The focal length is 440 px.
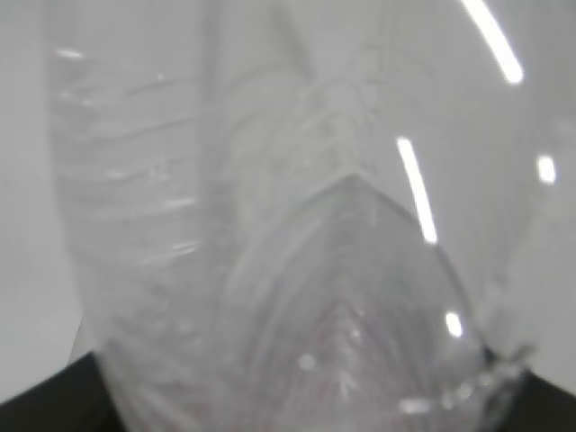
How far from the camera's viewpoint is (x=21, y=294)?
0.356m

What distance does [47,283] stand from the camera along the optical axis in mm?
358

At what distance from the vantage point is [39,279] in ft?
1.175

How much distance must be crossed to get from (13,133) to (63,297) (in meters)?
0.146

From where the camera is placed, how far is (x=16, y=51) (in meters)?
0.386

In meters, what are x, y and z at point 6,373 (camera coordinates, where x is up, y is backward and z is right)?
(-0.134, -0.345, -0.220)

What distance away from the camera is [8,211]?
367 millimetres

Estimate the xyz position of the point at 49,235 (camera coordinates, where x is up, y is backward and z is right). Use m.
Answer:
(-0.029, -0.364, -0.196)

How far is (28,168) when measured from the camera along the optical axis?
373mm

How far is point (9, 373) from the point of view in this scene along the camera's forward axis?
0.344m

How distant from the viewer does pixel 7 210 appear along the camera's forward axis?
367 mm

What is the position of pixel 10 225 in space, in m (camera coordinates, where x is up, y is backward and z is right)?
(-0.021, -0.365, -0.229)

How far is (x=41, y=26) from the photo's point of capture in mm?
393
